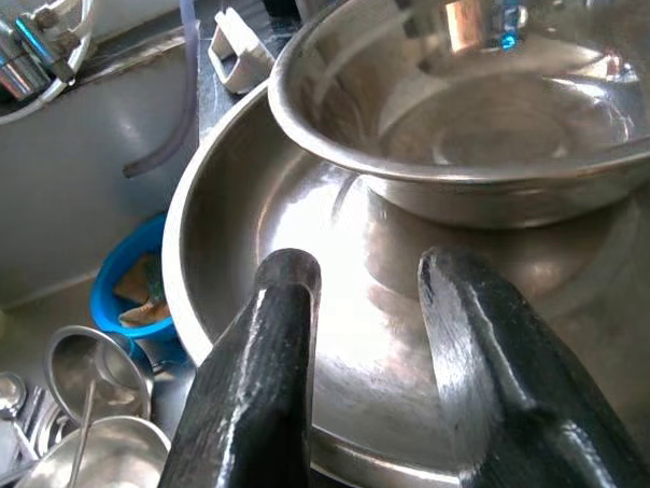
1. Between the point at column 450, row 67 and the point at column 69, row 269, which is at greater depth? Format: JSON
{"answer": "point at column 69, row 269"}
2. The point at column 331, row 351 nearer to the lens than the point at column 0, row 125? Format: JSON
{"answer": true}
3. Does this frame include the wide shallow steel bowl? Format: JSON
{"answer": true}
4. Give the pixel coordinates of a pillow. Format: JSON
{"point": null}
